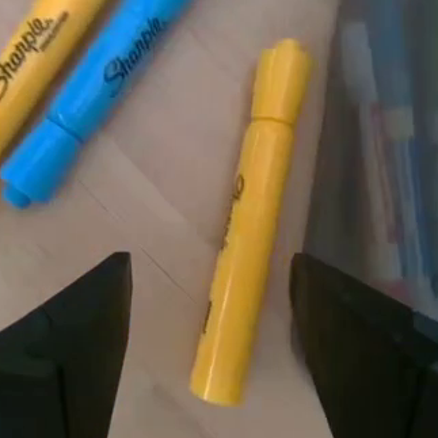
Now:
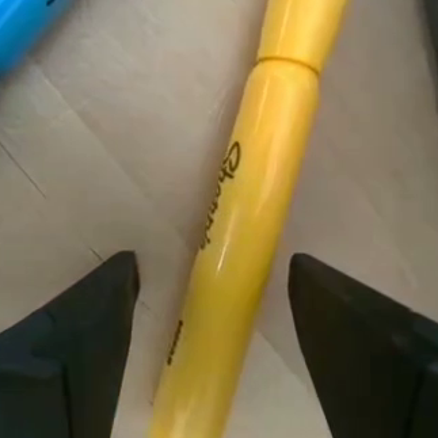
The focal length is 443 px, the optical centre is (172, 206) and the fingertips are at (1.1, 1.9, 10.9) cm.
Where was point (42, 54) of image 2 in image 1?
[110, 126]
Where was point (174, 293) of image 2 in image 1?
[204, 282]
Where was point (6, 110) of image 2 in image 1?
[87, 164]
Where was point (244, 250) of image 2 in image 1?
[251, 249]
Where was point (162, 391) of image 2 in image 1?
[199, 352]
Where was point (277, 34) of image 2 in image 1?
[263, 101]
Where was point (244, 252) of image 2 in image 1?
[251, 251]
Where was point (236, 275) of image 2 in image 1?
[246, 268]
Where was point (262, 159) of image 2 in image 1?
[258, 185]
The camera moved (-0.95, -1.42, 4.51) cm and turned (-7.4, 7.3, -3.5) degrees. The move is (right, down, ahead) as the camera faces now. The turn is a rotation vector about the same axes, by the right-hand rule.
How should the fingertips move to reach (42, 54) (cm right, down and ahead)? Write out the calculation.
Same point in image 1: (110, 126)
Lens distortion: small
With the camera's turn undone = (110, 126) rotated by (7.4, -7.3, 3.5) degrees = (55, 56)
Shift in x = 55 - 42 = 13 px
Pixels from centre = 55 - 172 = -117 px
Depth = (focal length * move right - pixels from centre * move ahead) / shift = (443 * (-0.95) - (-117) * 4.51) / 13 = (-420.85 - (-527.67)) / 13 = 106.82 / 13 = 8.2 cm
Right of the camera = (x - centre x) * depth / focal length = (42 - 172) * 8.2 / 443 = -2.4 cm
Down from the camera = (y - centre y) * depth / focal length = (54 - 206) * 8.2 / 443 = -2.8 cm
From the fingertips = (right, down, depth) - fingertips = (-2.4, -2.8, 8.2) - (1.1, 1.9, 10.9) = (-3.5, -4.7, -2.7) cm
Between the fingers? no
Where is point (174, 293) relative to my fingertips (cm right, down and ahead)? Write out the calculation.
Same point in image 1: (204, 282)
Lens distortion: small
With the camera's turn undone = (204, 282) rotated by (7.4, -7.3, 3.5) degrees = (144, 224)
Shift in y = 224 - 293 = -69 px
Pixels from centre = 224 - 206 = 18 px
Depth = (focal length * move down - pixels from centre * move ahead) / shift = (443 * (-1.42) - 18 * 4.51) / (-69) = (-629.06 - 81.18) / (-69) = -710.24 / (-69) = 10.3 cm
Right of the camera = (x - centre x) * depth / focal length = (174 - 172) * 10.3 / 443 = 0.0 cm
Down from the camera = (y - centre y) * depth / focal length = (293 - 206) * 10.3 / 443 = 2.0 cm
From the fingertips = (right, down, depth) - fingertips = (0.0, 2.0, 10.3) - (1.1, 1.9, 10.9) = (-1.1, 0.1, -0.6) cm
Between the fingers? yes
